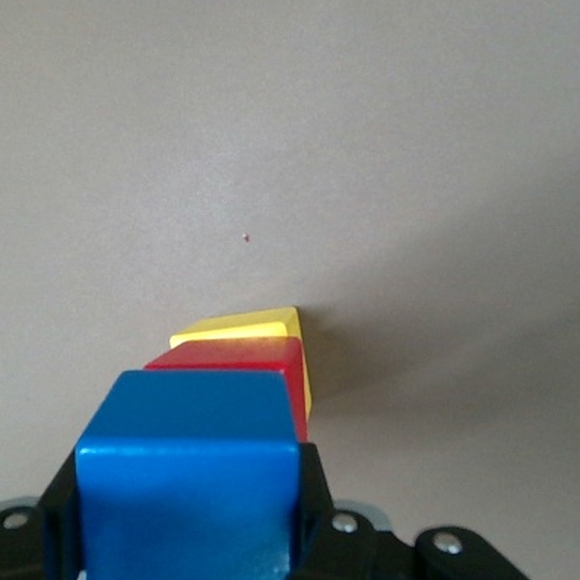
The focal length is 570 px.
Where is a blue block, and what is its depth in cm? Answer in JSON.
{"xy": [186, 456], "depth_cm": 13.3}
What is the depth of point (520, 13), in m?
0.246
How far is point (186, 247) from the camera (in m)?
0.285
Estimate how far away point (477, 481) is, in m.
0.263
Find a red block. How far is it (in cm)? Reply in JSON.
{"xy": [278, 354], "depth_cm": 19.8}
